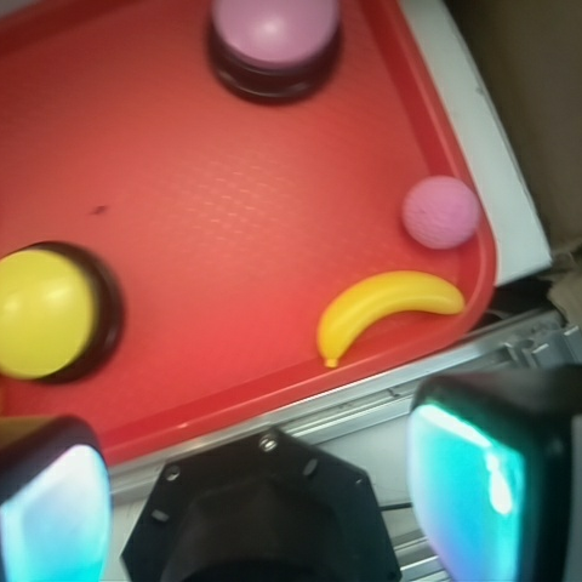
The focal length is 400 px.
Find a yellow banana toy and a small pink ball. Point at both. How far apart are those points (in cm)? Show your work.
Yellow banana toy: pixel (387, 311), depth ≈ 22.8 cm
Small pink ball: pixel (439, 212), depth ≈ 21.8 cm
Gap across the image ≈ 6.1 cm
Depth gap = 22.8 − 21.8 = 1.0 cm
Total distance = √(gap across the image² + depth gap²) = √(6.1² + 1.0²) = 6.2 cm
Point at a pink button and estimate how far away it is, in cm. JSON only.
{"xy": [275, 40], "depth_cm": 21.8}
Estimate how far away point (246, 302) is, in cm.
24.8
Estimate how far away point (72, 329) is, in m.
0.219
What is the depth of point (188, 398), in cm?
24.8
